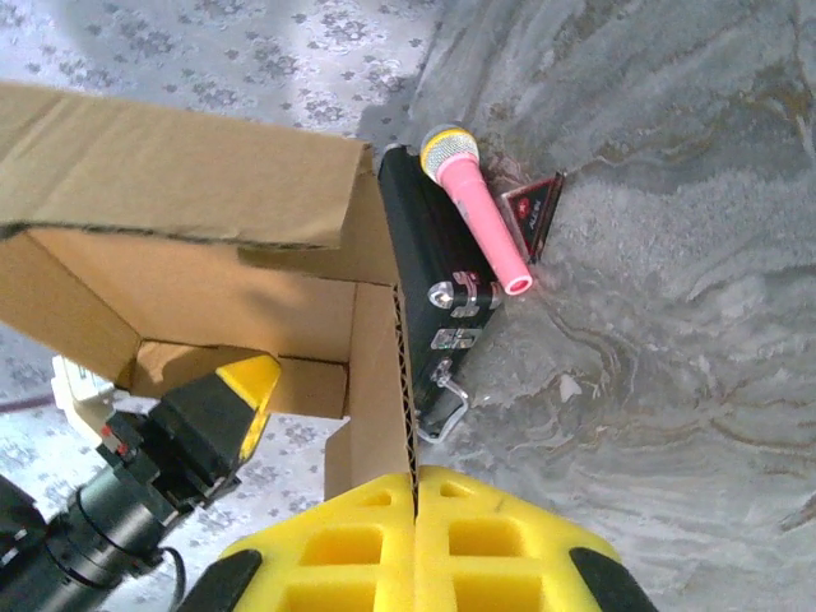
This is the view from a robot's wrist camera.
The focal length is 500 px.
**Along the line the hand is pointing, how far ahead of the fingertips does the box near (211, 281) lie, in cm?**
Close to 15 cm.

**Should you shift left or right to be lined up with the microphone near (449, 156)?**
Hmm, right.

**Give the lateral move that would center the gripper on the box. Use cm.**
Best guess: 9 cm to the left.

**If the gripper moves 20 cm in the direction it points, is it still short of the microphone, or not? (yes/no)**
Yes

